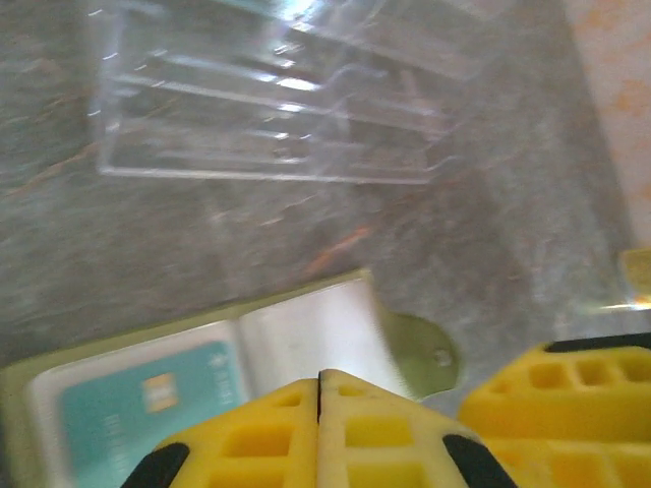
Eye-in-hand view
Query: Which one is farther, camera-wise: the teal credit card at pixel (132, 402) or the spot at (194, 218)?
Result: The spot at (194, 218).
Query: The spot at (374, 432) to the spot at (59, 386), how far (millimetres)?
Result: 105 millimetres.
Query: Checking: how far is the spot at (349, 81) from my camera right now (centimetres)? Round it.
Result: 22 centimetres.
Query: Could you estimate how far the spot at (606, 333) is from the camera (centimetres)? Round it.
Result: 41 centimetres.
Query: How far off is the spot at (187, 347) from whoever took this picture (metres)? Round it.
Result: 0.14 metres.
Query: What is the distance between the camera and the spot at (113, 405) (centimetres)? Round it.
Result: 13 centimetres.
